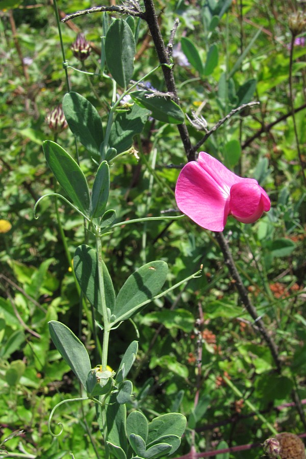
how big is the green leaflet at <68, 175> lengthwise
A. 10 mm B. 16 mm C. 6 mm D. 26 mm

D.

Do you know how wide the leaf pair at <128, 291> is?
A. 28 mm B. 16 mm

A.

Depth to the pink petal at <202, 197>, please.
A. 208 mm B. 117 mm

A.

